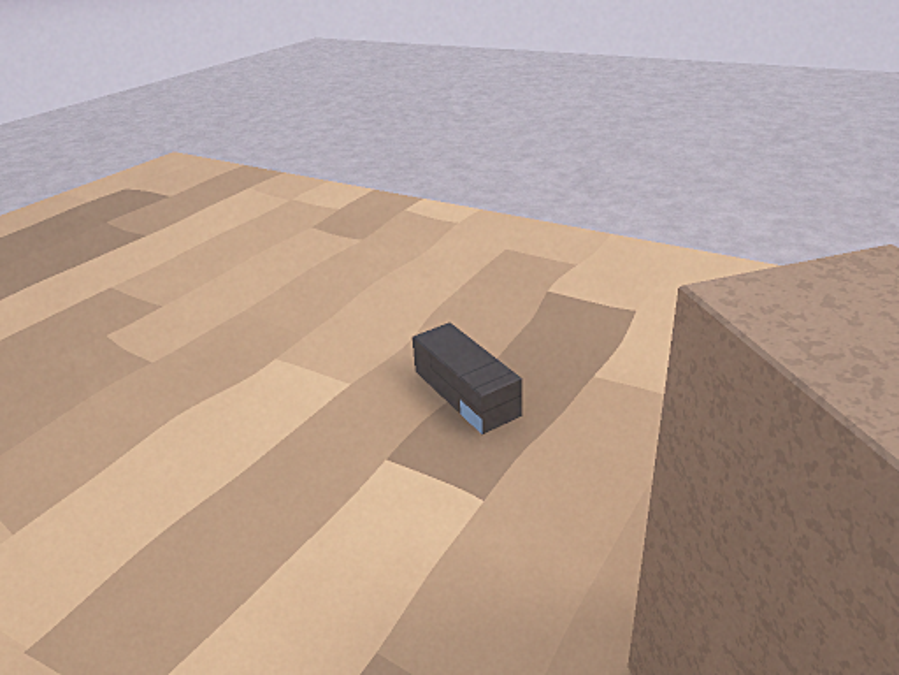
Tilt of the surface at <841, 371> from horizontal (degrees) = 0
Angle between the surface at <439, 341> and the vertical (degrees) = 90
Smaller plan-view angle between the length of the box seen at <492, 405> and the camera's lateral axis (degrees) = 58
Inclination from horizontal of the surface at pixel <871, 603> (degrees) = 90
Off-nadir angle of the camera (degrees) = 57
